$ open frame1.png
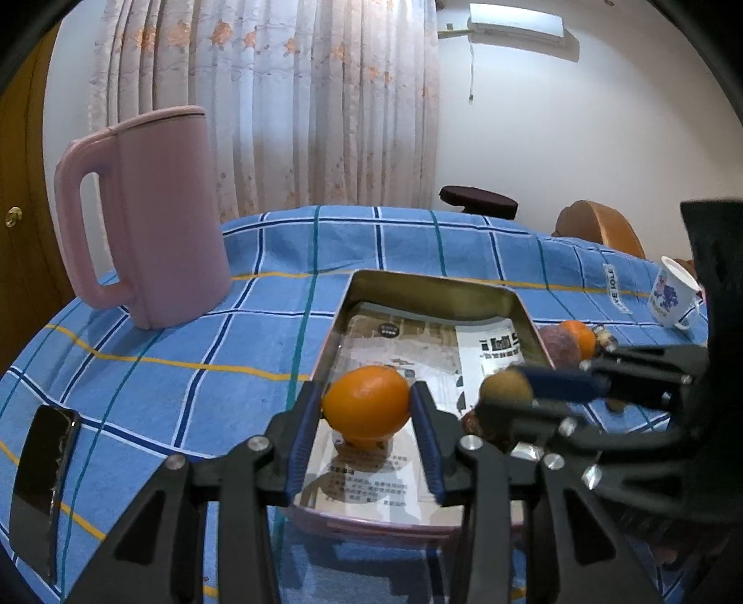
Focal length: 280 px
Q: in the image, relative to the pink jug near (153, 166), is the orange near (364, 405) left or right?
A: right
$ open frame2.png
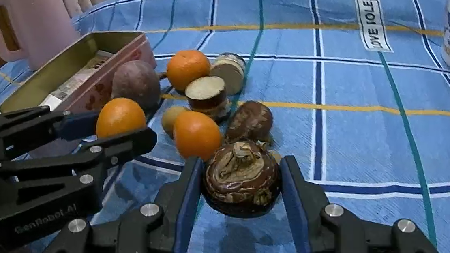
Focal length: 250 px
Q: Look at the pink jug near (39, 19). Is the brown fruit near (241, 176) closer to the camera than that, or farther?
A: closer
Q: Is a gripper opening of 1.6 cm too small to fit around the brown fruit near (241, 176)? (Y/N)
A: Y
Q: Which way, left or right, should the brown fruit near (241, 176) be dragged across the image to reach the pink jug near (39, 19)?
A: left
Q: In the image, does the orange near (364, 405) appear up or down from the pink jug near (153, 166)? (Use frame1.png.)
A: down
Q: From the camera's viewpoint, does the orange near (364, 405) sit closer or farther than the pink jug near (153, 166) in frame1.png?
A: closer
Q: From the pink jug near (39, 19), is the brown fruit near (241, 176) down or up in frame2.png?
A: down
